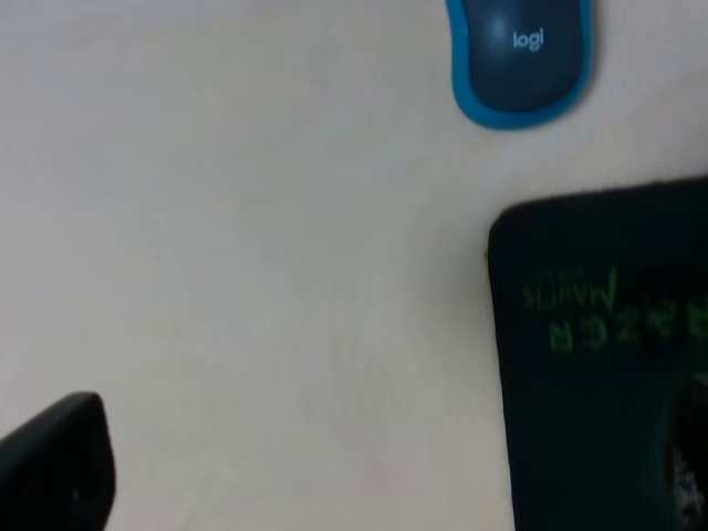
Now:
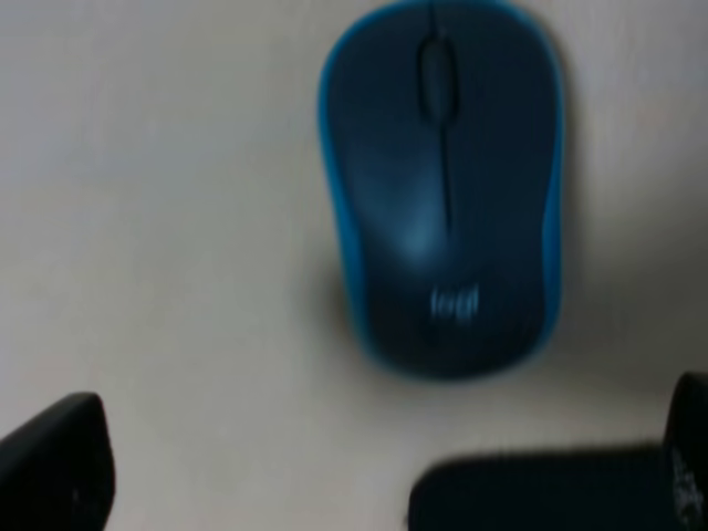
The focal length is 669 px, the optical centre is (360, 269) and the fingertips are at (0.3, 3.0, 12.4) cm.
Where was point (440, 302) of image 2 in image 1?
[519, 40]
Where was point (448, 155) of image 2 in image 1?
out of view
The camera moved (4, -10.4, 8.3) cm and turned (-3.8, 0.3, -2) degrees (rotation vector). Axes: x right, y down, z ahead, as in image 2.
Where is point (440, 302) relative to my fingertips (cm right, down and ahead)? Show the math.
Same point in image 1: (519, 40)
Lens distortion: small
Corrected for the turn = (519, 40) rotated by (3.8, -0.3, 2) degrees = (528, -5)
Shift in y = -5 - 302 = -307 px
Pixels from centre = -5 - 269 = -274 px
Depth = (focal length * move down - pixels from centre * move ahead) / shift = (669 * (-10.4) - (-274) * 8.3) / (-307) = (-6957.6 - (-2274.2)) / (-307) = -4683.4 / (-307) = 15.3 cm
Right of the camera = (x - centre x) * depth / focal length = (440 - 360) * 15.3 / 669 = 1.8 cm
Down from the camera = (y - centre y) * depth / focal length = (302 - 269) * 15.3 / 669 = 0.8 cm
From the fingertips = (right, down, depth) - fingertips = (1.8, 0.8, 15.3) - (0.3, 3.0, 12.4) = (1.5, -2.2, 2.9) cm
Between the fingers? no
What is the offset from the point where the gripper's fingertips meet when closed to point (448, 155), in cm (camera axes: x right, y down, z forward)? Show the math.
Same point in image 1: out of view, so can't triangulate
Depth by eye: about 15.0 cm
Right of the camera = (x - centre x) * depth / focal length = (448 - 360) * 15.0 / 669 = 2.0 cm
Down from the camera = (y - centre y) * depth / focal length = (155 - 269) * 15.0 / 669 = -2.6 cm
From the fingertips = (right, down, depth) - fingertips = (2.0, -2.6, 15.0) - (0.3, 3.0, 12.4) = (1.7, -5.6, 2.6) cm
Between the fingers? no
